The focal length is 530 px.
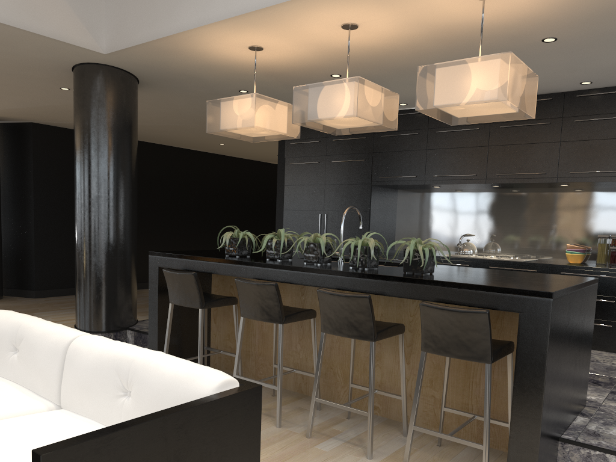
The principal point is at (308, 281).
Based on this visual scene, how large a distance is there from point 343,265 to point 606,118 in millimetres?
3231

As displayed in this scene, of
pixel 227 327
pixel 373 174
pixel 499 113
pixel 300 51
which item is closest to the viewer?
pixel 499 113

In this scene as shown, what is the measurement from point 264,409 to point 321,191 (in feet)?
12.8

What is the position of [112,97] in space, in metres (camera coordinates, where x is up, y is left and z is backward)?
(1.74, 1.84, -4.99)

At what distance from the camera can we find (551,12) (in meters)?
3.38

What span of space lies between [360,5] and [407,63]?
1.27m

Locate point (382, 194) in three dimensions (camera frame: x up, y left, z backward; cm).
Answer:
(113, -97, -685)

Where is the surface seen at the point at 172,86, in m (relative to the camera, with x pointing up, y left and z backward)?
(2.07, 1.44, -5.65)

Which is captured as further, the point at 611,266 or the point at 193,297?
the point at 611,266

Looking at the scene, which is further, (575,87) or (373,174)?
(373,174)

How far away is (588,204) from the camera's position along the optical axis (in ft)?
18.9

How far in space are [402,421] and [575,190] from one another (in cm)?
385

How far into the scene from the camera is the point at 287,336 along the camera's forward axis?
4.27 m

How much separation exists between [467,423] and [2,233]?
26.7ft

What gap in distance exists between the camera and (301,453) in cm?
313

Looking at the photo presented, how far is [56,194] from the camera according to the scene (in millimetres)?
8554

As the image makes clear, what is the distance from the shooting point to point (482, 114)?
11.0 ft

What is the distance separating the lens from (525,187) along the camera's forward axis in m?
6.02

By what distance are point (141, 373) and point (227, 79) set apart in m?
3.98

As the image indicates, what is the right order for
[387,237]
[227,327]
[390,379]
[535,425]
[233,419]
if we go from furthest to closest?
1. [387,237]
2. [227,327]
3. [390,379]
4. [535,425]
5. [233,419]

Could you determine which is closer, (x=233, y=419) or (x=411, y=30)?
(x=233, y=419)

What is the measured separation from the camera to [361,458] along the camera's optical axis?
309cm

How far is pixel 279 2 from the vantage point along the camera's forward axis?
3.40m
